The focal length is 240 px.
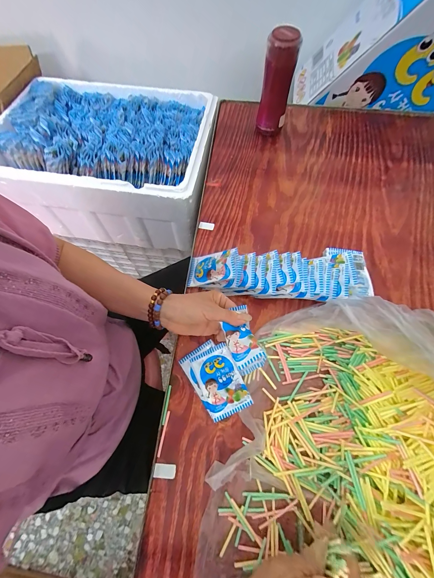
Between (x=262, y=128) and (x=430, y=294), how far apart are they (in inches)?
21.66

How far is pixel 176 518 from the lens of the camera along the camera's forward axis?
1.066 ft

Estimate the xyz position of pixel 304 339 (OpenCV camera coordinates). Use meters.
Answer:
(0.149, 0.086, 0.403)

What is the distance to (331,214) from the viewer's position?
1.721ft

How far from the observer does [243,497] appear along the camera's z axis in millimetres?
331

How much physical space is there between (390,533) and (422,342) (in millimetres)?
229

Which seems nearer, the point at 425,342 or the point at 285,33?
the point at 425,342

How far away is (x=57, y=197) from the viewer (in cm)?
58.2

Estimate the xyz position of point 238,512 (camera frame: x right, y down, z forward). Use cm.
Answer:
(3.0, 30.2, 31.9)

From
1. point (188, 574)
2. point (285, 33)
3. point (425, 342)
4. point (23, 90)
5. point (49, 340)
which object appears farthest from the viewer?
point (23, 90)

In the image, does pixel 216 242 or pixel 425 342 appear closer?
pixel 425 342

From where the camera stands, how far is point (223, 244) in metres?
0.496

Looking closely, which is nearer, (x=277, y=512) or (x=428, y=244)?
(x=277, y=512)

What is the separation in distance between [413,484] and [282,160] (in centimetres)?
64.9

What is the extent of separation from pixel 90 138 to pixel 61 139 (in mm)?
80

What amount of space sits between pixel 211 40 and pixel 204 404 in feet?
3.372

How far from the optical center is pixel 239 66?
2.308 feet

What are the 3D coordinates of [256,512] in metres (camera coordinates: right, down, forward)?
(0.054, 0.306, 0.322)

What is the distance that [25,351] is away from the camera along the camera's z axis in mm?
206

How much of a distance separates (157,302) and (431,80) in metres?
0.839

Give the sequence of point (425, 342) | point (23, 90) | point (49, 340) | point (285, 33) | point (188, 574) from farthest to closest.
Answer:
point (23, 90), point (285, 33), point (188, 574), point (425, 342), point (49, 340)

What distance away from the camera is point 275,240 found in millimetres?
497

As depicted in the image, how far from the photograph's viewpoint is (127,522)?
31.48 inches
